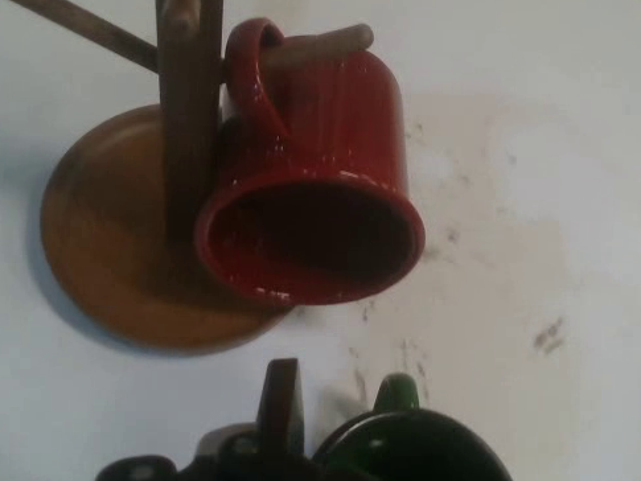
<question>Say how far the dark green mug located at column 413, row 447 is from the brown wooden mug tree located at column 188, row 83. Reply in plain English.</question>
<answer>About 17.0 centimeters.</answer>
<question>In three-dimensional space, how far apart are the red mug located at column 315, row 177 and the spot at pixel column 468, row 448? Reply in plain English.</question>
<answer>12.3 centimeters</answer>
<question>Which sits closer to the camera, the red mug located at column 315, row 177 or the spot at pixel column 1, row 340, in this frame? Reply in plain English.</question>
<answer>The red mug located at column 315, row 177 is nearer.</answer>
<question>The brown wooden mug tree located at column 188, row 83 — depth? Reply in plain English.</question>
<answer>Approximately 30.9 centimeters.</answer>
